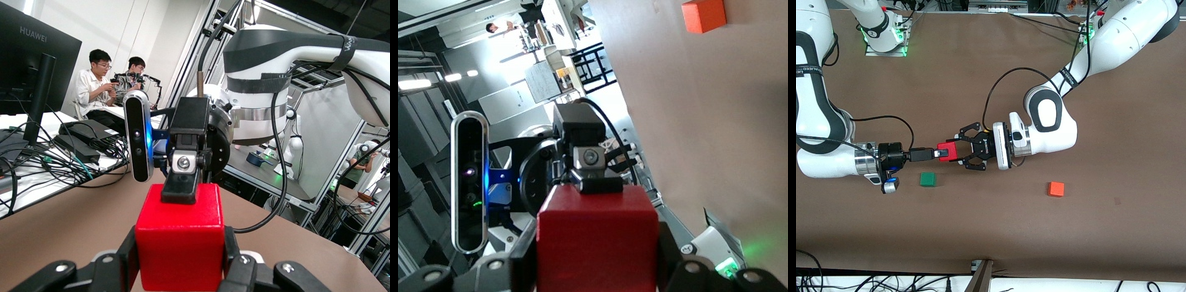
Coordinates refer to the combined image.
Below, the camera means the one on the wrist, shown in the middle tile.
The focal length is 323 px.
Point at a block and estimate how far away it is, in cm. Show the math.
Position in the image: (596, 253)
Endpoints: (537, 251), (657, 251)
Size in pixels = 657 - 537 = 120 px
True size: about 4.9 cm
Depth = focal length * true size / size in pixels = 323 * 4.9 / 120 = 13.2 cm
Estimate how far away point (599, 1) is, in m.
1.236
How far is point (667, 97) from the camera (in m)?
0.943
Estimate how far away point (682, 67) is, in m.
0.771
